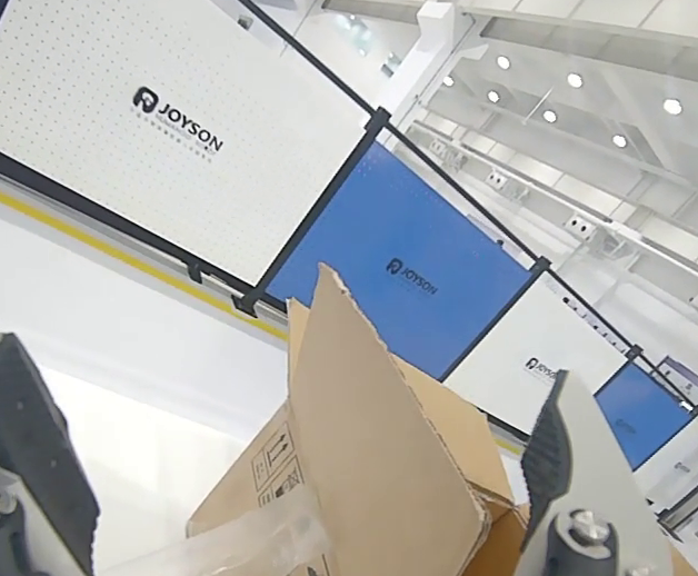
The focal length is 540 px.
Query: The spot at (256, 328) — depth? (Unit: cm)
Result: 264.0 cm
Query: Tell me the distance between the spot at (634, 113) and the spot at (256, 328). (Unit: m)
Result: 8.953 m
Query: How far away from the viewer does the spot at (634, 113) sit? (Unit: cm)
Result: 936.2 cm
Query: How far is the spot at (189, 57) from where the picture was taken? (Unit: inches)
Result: 83.1 in
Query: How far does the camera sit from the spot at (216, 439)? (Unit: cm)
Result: 58.4 cm
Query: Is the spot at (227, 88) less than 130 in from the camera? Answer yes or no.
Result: yes
